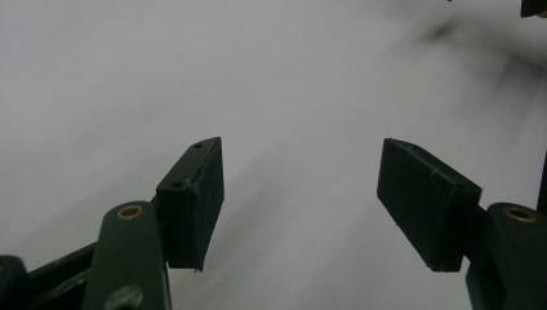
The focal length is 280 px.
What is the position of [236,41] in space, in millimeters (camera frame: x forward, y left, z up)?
(216, 29, 87)

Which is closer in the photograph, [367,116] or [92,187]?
[92,187]

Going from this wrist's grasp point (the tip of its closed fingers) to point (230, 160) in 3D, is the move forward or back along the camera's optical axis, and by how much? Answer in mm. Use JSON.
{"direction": "forward", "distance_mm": 51}

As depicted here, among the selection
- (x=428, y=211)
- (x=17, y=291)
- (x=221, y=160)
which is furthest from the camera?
(x=221, y=160)

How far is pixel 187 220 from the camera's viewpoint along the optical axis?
0.07 metres

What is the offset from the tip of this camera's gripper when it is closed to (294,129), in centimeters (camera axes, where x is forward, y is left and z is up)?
(7.4, -0.4, 1.9)

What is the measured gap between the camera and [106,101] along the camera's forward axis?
0.532 feet

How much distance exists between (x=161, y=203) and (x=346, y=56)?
217 mm

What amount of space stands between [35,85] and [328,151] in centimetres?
17.6

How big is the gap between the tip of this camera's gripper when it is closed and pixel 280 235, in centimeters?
5.4

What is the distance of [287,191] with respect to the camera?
0.16m

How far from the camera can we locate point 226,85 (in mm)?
191

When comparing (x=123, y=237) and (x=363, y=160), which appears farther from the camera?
(x=363, y=160)

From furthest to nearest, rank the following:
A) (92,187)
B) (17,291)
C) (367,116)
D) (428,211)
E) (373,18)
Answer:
(373,18) → (367,116) → (92,187) → (428,211) → (17,291)

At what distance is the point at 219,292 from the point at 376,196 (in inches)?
4.21

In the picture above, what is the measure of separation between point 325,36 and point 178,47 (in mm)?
127

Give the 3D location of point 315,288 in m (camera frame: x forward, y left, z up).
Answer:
(0.137, -0.021, -0.066)

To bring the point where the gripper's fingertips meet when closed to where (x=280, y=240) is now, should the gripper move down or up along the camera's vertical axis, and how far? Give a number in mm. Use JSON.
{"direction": "down", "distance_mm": 42}

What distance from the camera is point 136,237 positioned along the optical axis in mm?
60

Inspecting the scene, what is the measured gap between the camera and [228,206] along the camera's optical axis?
14.8 centimetres

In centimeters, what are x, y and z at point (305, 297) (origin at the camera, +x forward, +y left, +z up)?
(13.4, -1.5, -6.9)

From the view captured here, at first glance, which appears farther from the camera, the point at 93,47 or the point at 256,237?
the point at 93,47

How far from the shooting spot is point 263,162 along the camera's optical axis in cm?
16.7

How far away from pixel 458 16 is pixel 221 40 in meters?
0.29

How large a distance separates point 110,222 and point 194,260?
0.02 meters

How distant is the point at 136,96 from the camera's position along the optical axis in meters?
0.17

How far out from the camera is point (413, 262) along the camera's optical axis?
6.23 inches
